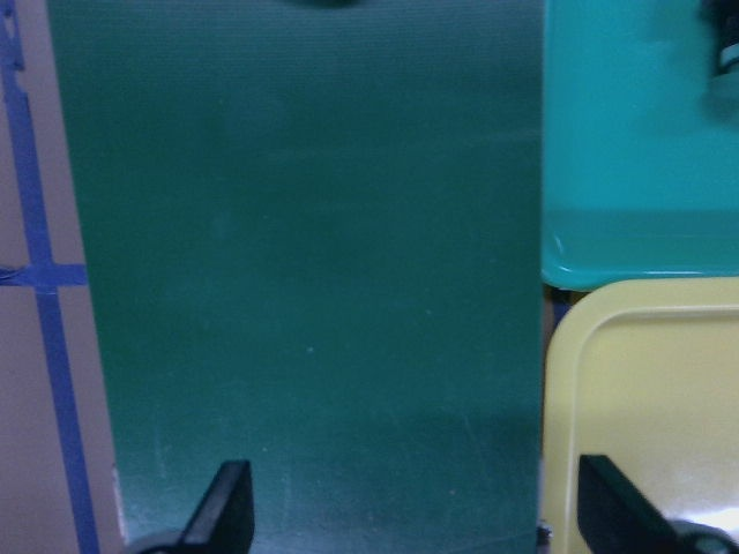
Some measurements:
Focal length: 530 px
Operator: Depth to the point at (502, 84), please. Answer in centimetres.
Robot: 16.9
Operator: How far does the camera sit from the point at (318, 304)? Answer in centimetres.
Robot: 18.0
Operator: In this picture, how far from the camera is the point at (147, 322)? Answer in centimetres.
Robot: 17.7
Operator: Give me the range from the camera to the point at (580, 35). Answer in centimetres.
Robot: 23.3
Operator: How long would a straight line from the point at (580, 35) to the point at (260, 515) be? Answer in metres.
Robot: 0.236
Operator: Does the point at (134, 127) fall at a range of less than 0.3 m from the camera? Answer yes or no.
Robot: Yes
